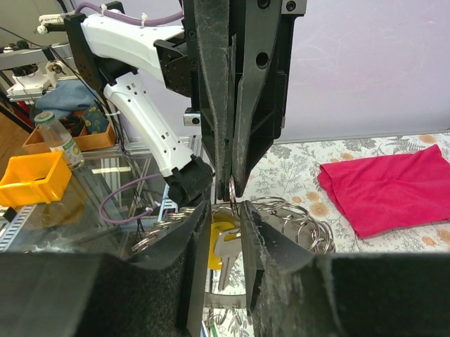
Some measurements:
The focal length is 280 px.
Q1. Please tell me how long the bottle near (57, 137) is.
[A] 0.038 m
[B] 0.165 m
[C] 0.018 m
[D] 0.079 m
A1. [B]

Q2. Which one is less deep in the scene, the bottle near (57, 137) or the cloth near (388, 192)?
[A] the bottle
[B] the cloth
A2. [B]

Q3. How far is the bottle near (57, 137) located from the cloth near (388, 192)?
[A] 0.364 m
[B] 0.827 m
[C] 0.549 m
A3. [B]

